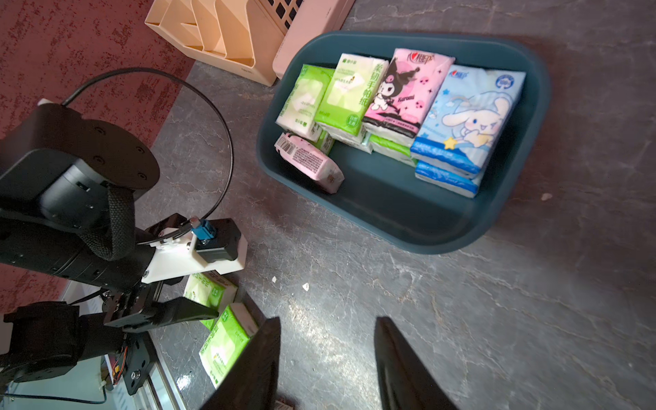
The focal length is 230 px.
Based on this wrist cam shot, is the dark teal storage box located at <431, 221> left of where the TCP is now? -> Nope.
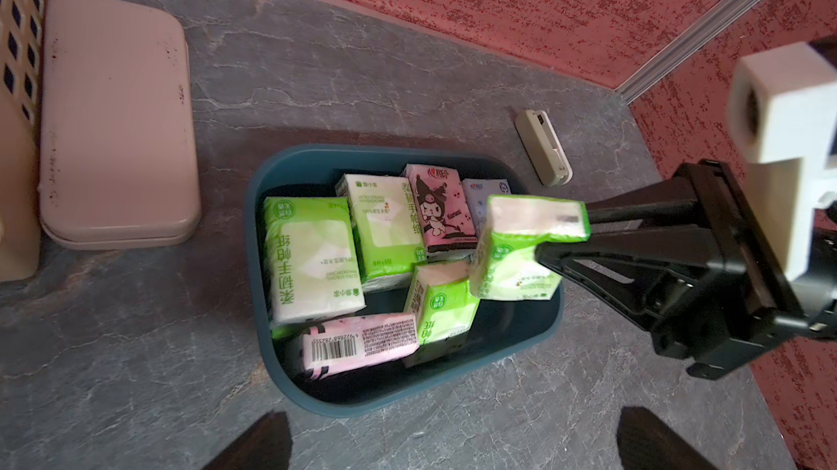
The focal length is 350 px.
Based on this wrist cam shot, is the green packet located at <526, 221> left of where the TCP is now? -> Nope.
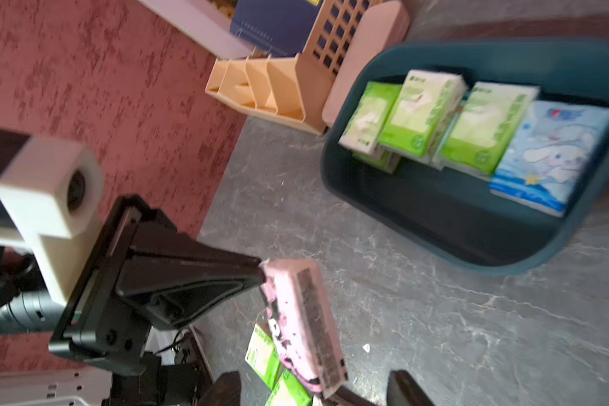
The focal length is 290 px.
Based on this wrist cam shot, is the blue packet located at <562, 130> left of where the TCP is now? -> Nope.
